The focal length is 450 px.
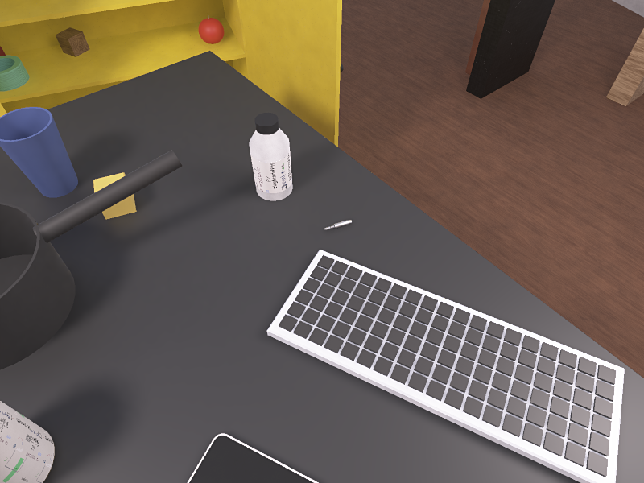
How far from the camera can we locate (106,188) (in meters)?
0.51

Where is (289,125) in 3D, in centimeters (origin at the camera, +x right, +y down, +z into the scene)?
(-5.5, -19.6, 76.1)

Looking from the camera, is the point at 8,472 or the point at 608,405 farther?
the point at 608,405

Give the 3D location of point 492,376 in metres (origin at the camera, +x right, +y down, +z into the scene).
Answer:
(0.176, 0.139, 0.463)

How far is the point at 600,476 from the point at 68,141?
2.742 ft

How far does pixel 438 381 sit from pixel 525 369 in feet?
0.30

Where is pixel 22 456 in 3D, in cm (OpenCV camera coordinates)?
(-25.3, 18.1, 37.8)

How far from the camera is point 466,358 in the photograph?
47.6 cm

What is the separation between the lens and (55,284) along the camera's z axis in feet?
1.64

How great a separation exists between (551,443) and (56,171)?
0.68 metres

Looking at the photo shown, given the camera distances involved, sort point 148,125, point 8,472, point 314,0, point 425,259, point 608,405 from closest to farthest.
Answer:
point 8,472 < point 608,405 < point 425,259 < point 148,125 < point 314,0

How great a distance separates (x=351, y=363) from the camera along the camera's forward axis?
473 mm

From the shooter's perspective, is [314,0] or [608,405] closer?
[608,405]

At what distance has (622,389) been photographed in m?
0.46

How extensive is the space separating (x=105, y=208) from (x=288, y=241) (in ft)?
0.73

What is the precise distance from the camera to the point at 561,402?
0.44 m

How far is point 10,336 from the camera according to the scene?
0.46 meters

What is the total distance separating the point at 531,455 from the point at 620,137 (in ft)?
5.59

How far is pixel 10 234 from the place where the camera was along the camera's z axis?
21.72 inches

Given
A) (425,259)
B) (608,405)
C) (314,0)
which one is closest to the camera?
(608,405)

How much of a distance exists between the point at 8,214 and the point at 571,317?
126.9 cm

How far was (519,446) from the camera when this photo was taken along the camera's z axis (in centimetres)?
42.0
